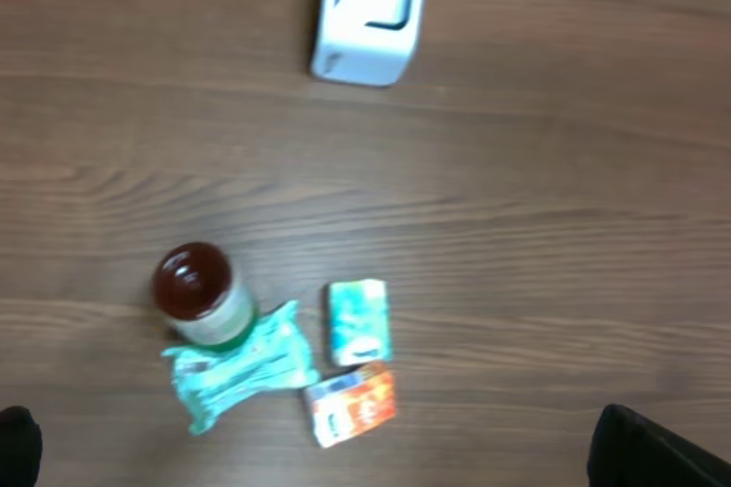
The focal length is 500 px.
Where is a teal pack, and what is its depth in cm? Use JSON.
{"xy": [217, 376], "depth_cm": 41.5}
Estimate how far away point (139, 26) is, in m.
0.482
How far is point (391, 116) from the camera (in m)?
0.509
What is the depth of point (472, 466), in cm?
47.0
